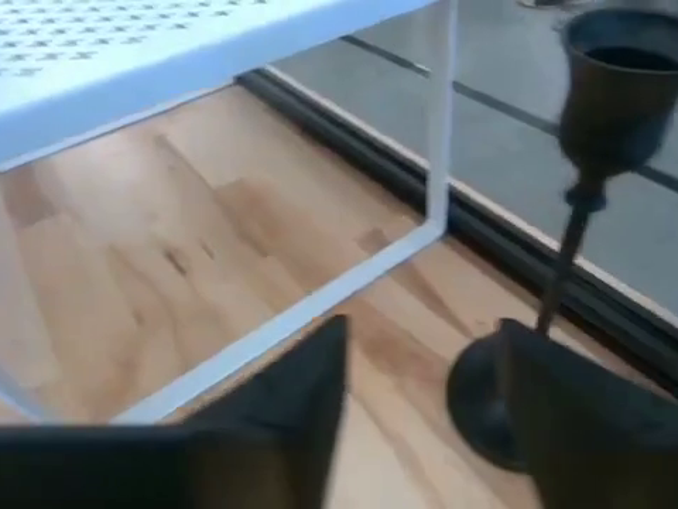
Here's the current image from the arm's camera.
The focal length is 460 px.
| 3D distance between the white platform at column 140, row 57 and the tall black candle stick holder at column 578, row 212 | 140 mm |
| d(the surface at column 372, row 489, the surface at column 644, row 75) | 176 mm |
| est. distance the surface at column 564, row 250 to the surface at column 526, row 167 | 1622 mm |
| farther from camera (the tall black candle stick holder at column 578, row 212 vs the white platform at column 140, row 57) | The white platform |
